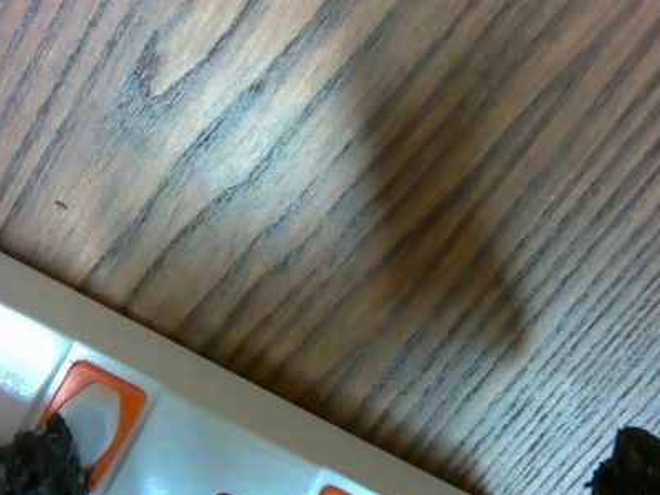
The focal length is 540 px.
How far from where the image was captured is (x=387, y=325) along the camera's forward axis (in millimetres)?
118

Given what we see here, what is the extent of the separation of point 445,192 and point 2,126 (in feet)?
0.306

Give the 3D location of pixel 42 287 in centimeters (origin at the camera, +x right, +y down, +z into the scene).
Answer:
(-6.0, 0.8, 11.4)

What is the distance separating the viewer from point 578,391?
11.9 cm

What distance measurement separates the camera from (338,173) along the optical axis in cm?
11.2

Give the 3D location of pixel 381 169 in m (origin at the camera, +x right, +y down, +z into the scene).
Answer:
(0.011, -0.016, 0.111)

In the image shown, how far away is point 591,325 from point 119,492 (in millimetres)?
102

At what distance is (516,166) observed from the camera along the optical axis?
109mm

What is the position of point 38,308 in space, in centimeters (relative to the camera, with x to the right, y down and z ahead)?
(-5.7, 1.2, 10.7)

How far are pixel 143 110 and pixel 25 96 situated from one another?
0.024 meters

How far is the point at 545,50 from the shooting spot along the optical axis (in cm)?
10.3

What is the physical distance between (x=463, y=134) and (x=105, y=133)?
0.242 ft

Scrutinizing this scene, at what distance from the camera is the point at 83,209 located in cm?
11.7

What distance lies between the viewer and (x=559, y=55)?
0.104m

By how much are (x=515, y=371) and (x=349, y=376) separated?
0.122 ft

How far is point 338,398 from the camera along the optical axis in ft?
0.403

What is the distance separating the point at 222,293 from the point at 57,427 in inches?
1.64

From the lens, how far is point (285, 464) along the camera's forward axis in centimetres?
10.4
